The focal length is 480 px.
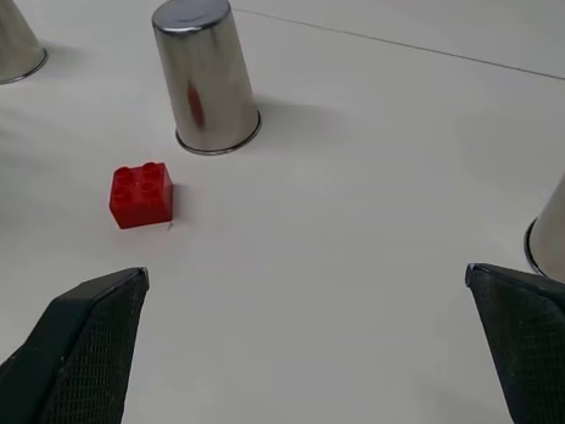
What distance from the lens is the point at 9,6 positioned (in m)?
0.382

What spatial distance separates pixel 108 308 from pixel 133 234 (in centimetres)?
19.8

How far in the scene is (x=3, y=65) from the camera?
0.393 meters

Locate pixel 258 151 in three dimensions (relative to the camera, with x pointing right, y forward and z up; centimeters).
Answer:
(-1.5, 30.6, 3.8)

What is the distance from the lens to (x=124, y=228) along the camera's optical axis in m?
0.270

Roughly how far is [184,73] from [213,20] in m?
0.034

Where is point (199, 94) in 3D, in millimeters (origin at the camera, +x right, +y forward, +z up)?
(-49, 283, 69)

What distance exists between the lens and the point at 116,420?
79 millimetres

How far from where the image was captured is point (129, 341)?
3.52 inches

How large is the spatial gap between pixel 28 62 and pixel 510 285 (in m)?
0.430

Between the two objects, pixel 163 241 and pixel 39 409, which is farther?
pixel 163 241

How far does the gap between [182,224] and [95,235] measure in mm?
50

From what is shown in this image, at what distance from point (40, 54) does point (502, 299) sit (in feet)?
1.439

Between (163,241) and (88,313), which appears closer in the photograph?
(88,313)

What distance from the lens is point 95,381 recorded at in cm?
7.0

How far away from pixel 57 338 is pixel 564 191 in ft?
0.691

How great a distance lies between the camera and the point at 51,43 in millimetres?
436

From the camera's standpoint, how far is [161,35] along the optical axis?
26.4cm

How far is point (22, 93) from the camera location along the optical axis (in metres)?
0.385

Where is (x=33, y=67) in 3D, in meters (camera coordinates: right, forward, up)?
(-0.214, 0.407, 0.124)
